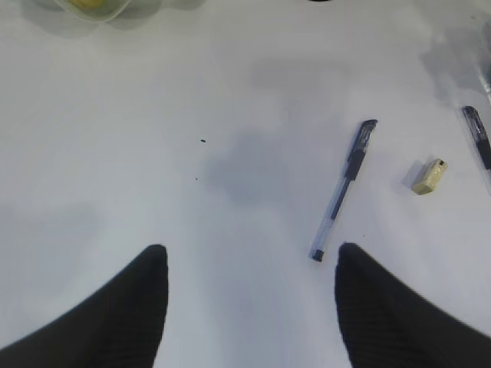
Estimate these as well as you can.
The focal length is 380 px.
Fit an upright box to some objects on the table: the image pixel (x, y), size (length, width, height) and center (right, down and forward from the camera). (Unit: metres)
1. small beige block: [426, 182], [0.034, 0.014, 0.021], [0.172, -0.007, 0.359] m

